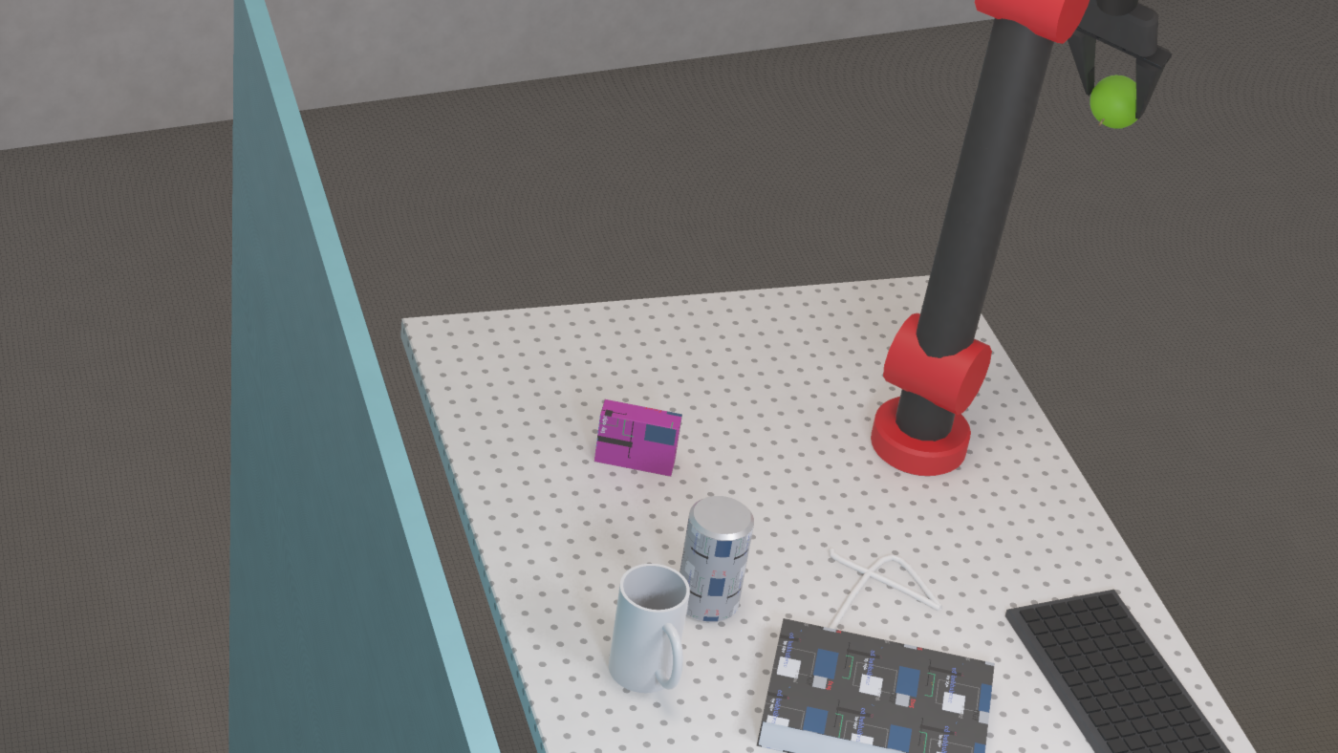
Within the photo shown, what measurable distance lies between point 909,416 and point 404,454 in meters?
0.908

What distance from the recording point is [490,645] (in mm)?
3712

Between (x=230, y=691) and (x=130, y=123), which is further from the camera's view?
(x=130, y=123)

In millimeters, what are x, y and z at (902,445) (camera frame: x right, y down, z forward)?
(260, 77, 2686)

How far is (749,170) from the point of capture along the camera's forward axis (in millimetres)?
4843

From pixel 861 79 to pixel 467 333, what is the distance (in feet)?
8.265

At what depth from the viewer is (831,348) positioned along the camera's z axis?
287.1cm

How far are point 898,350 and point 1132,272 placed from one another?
218.1 centimetres

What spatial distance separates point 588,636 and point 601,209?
230.7cm

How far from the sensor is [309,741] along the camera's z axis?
2.453 metres

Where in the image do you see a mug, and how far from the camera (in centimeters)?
(649, 629), 233.5 centimeters

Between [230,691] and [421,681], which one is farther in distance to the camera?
[230,691]

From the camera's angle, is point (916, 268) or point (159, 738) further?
point (916, 268)

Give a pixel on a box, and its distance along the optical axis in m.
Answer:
(637, 438), 2.626 m

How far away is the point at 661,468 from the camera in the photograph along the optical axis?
8.681 ft

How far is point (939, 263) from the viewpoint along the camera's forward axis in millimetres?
2575

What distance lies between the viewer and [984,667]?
7.950ft

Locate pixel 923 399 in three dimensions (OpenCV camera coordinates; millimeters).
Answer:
(281, 26, 2664)

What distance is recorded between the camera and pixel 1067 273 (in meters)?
4.688
